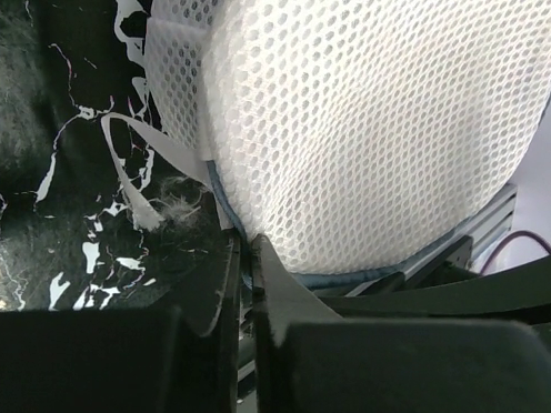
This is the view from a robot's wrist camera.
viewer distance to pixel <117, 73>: 17 cm
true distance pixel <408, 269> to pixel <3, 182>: 38 cm
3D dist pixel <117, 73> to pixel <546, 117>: 66 cm
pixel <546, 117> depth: 64 cm
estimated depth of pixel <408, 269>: 45 cm
